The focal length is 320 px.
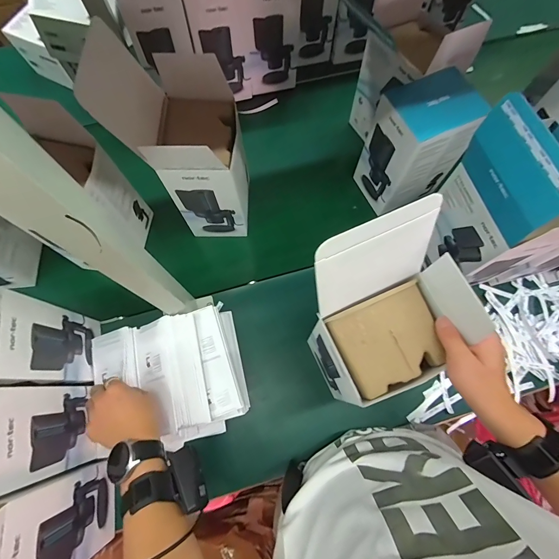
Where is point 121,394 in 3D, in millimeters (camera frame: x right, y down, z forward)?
(-228, 166, 470)

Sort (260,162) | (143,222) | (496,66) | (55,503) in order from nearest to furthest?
(55,503) < (143,222) < (496,66) < (260,162)

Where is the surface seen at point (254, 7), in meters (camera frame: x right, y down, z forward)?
(-0.049, -0.540, 0.623)

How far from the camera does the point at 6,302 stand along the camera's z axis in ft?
1.372

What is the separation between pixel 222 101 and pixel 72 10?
0.415 metres

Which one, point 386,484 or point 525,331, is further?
point 525,331

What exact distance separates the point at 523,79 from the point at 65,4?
977 millimetres

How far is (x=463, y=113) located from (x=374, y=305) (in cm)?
37.9

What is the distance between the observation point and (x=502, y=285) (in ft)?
2.122

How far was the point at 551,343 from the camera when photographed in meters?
0.607

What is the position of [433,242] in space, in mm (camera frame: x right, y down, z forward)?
(292, -71, 598)

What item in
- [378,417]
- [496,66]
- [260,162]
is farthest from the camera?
[260,162]

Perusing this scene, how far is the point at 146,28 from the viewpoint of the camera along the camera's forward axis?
0.610 meters

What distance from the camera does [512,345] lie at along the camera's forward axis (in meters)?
0.602

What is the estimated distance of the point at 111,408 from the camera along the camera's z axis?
1.504 feet

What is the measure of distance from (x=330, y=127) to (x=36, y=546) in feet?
3.796

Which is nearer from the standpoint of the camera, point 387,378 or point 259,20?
point 387,378

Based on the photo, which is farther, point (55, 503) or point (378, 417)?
point (378, 417)

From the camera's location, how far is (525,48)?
26.60 inches

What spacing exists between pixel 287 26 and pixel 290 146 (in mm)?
491

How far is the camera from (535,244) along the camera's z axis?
43.0 centimetres

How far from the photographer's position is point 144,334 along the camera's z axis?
0.588m

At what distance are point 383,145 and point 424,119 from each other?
77mm
